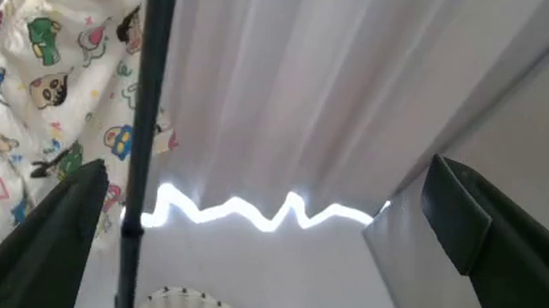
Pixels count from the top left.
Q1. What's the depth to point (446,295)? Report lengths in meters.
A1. 1.289 meters.

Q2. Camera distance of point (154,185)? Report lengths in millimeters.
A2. Estimated at 1183 millimeters.

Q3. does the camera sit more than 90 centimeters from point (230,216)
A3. yes

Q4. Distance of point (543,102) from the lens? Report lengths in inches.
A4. It's roughly 44.7 inches from the lens.

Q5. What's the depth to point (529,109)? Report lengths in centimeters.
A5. I'd estimate 116.1 centimeters.

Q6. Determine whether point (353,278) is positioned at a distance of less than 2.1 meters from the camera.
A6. yes

